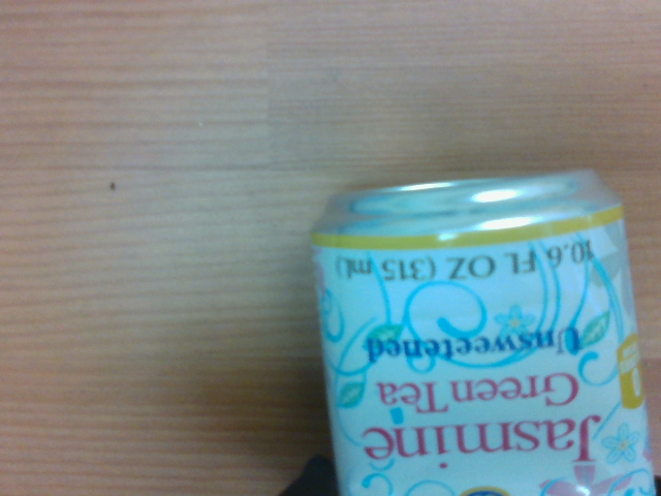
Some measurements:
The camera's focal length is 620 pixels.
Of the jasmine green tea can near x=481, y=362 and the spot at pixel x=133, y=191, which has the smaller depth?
The closer one is the jasmine green tea can near x=481, y=362.
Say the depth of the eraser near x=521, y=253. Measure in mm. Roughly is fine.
I can't spot any eraser.
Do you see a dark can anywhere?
no
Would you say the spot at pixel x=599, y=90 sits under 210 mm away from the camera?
yes
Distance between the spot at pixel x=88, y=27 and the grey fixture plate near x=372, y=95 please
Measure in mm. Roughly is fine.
I don't see the grey fixture plate anywhere in the frame.
